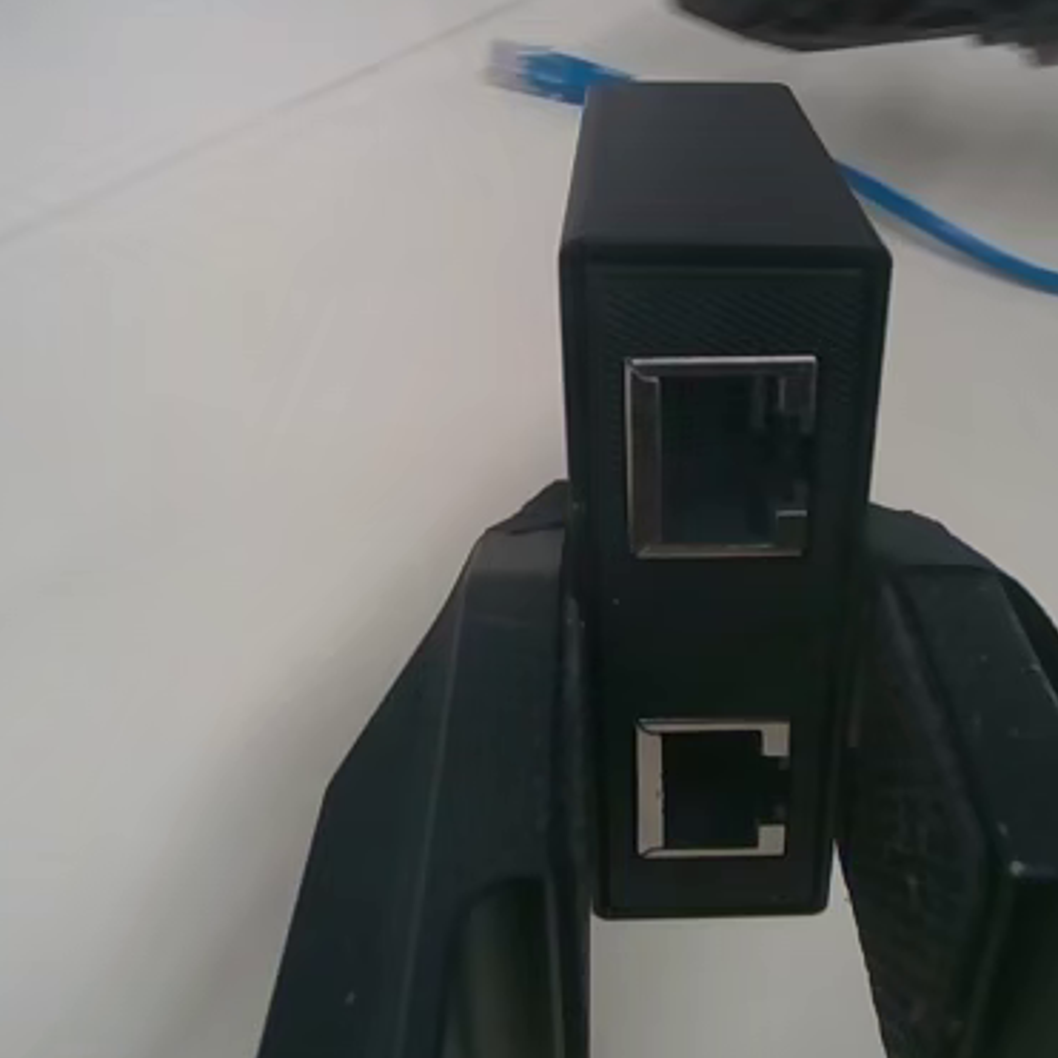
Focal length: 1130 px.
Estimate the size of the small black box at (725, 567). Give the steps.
Physical size ~ 7.1 cm
Endpoints: (725, 86), (725, 911)
Size in pixels = 911 - 86 = 825 px
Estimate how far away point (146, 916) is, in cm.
15.0
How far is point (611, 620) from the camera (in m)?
0.079
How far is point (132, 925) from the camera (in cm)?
14.9
